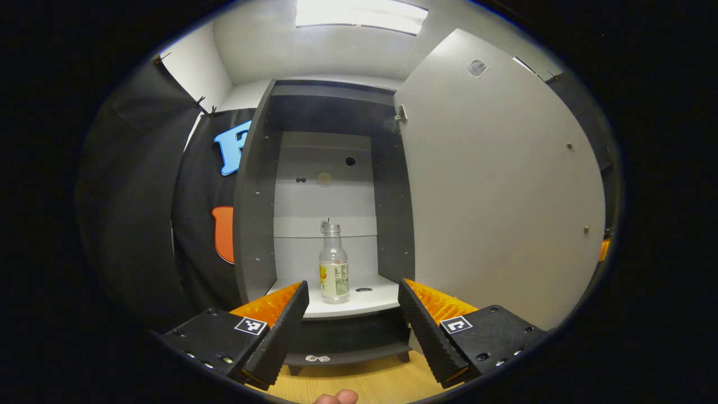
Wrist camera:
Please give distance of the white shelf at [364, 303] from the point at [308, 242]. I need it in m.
0.288 m
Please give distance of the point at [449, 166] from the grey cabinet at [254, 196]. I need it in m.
0.376 m
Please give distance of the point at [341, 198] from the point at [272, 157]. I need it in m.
0.267 m
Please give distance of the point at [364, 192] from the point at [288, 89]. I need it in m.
0.444 m
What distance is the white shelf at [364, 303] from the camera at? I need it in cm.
32.4 cm
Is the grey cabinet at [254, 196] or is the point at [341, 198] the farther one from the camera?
the point at [341, 198]
